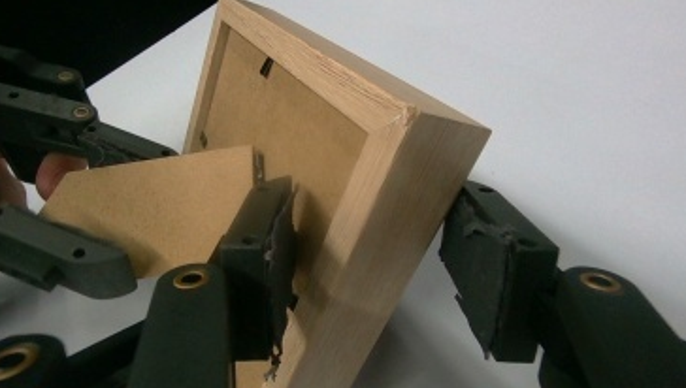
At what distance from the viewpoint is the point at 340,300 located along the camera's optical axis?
0.086 metres

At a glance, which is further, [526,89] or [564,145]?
[526,89]

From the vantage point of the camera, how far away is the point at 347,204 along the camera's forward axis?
0.081 meters

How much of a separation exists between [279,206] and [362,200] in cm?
1.9

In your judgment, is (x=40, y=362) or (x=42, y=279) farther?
(x=42, y=279)

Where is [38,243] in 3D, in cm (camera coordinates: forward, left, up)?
(11.0, 8.5, -1.4)

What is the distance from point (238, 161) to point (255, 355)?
0.187ft

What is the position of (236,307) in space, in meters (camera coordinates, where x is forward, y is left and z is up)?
(0.072, 0.019, -0.020)

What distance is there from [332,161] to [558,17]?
21.2 centimetres

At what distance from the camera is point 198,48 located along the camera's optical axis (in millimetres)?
392

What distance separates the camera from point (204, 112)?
0.174 m

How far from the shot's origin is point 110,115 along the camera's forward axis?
14.18 inches

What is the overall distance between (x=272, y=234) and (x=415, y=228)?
30 mm

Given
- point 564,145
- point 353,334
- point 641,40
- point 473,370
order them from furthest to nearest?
point 641,40, point 564,145, point 473,370, point 353,334

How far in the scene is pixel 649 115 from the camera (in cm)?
17.4

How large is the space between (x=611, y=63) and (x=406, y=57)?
0.112m

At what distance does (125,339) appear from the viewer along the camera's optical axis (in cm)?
6.4

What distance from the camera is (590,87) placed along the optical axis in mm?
194

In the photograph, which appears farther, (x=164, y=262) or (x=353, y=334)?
(x=164, y=262)

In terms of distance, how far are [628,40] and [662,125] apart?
6.2 centimetres

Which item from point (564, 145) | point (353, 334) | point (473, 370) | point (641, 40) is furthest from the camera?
point (641, 40)

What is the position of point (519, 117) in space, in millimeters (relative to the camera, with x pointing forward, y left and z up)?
(198, -84, 36)

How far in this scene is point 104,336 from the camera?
19.5 cm
